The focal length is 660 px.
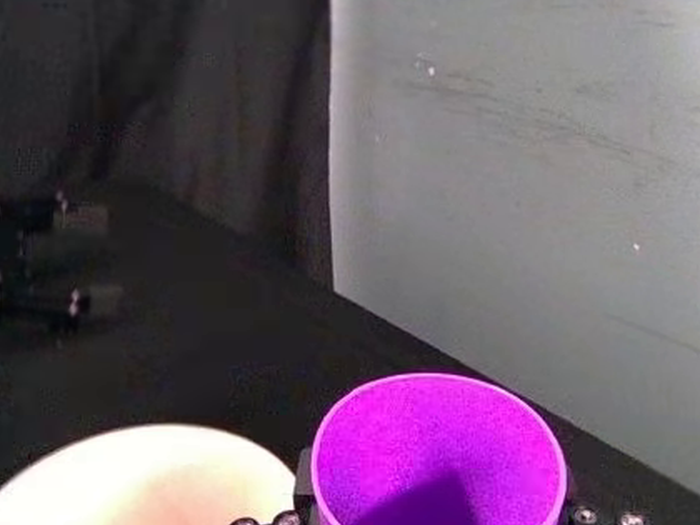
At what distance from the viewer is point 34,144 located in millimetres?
841

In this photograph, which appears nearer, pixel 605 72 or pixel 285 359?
pixel 285 359

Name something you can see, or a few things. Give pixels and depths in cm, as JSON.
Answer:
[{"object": "cup", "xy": [437, 495], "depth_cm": 16.5}]

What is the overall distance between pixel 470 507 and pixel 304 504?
0.044 meters

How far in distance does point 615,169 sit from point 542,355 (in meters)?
0.259

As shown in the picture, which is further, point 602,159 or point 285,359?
point 602,159

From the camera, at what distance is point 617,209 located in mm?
706

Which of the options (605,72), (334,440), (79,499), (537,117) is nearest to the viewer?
(334,440)

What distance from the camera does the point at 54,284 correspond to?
625 mm

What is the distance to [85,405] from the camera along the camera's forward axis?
0.472 m

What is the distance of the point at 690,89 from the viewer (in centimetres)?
62.1

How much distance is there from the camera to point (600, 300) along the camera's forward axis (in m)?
0.748

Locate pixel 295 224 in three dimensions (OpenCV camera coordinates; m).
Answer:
(-0.076, -0.055, 0.939)

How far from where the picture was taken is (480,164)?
82.5 cm

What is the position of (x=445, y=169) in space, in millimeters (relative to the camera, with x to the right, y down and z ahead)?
(128, -125, 867)

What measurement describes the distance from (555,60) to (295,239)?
0.429 meters

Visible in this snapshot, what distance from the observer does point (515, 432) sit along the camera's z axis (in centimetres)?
15.1

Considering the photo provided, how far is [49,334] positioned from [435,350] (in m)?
0.314
